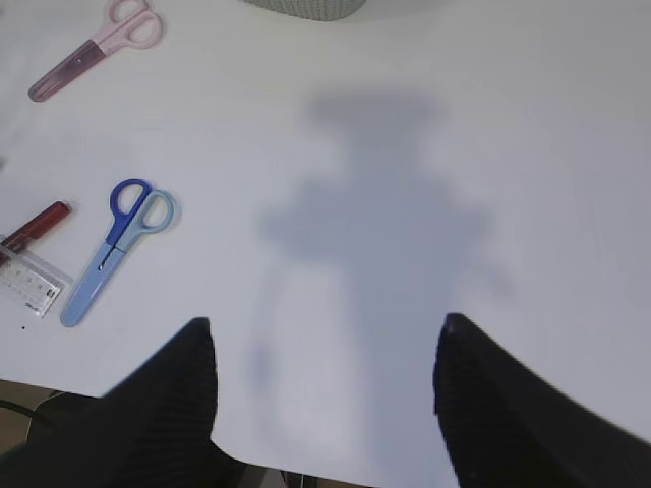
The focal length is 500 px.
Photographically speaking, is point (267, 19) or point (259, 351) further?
point (267, 19)

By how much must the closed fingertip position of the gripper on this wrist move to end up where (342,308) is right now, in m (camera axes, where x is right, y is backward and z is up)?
(0.012, -0.257, -0.038)

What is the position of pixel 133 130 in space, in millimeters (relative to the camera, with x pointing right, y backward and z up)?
(-156, -406, 76)

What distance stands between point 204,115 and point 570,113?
293mm

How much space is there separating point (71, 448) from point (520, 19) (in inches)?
17.54

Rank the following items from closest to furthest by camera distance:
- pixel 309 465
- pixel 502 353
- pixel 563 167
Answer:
pixel 502 353 → pixel 309 465 → pixel 563 167

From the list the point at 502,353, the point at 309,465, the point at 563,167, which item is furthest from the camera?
the point at 563,167

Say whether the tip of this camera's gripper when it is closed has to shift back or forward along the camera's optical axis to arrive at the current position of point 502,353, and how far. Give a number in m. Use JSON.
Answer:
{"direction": "back", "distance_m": 0.024}

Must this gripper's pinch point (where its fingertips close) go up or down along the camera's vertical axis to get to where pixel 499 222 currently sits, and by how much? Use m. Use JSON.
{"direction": "up", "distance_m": 0.028}

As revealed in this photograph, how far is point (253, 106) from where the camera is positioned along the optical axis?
408mm

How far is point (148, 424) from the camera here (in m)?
0.08

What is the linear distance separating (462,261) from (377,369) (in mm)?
104

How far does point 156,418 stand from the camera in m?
0.08

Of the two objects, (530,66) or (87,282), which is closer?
(87,282)

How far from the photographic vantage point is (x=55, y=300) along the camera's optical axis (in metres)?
0.38

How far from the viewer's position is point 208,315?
379mm

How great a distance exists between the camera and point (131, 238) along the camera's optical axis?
383mm

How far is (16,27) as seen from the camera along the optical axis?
42.3 cm

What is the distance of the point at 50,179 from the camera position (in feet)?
1.31

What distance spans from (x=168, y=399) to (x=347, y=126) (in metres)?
0.34

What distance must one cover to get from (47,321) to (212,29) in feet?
0.87

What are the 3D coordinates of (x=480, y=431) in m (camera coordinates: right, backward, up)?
(0.028, -0.091, -0.038)

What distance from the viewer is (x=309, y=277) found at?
38.3 cm

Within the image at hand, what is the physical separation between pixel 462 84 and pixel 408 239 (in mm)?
135

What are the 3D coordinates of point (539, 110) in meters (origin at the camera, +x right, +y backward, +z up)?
(0.169, -0.402, 0.092)

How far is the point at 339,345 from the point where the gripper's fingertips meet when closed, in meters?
0.26

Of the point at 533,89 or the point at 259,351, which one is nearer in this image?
the point at 259,351
